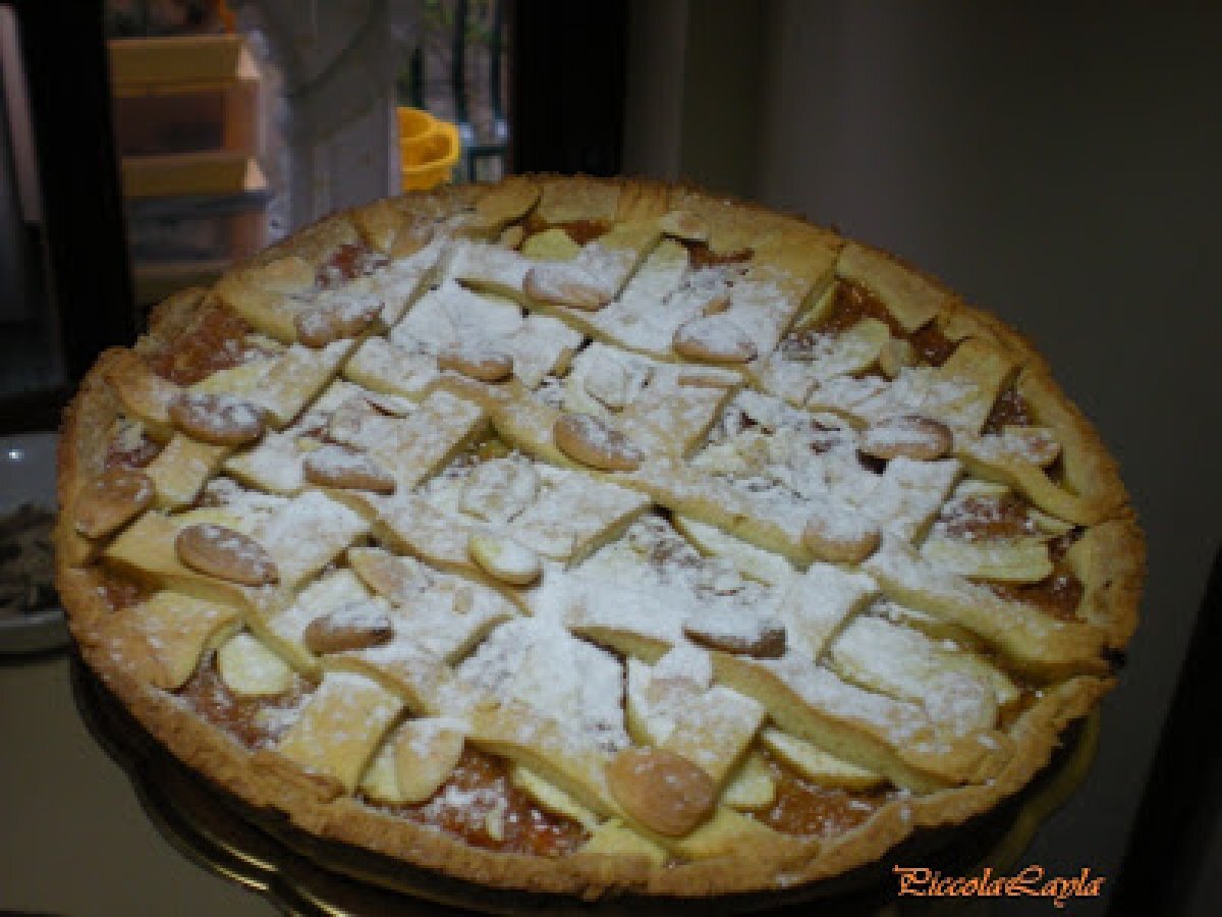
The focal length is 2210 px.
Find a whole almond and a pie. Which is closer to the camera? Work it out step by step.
Whole almond: at (661, 790), depth ~ 49.1 cm
Pie: at (592, 543), depth ~ 55.6 cm
Depths: 49.1 < 55.6
Closer: whole almond
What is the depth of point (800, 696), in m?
0.51
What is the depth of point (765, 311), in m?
0.63
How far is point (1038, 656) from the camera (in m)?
0.53
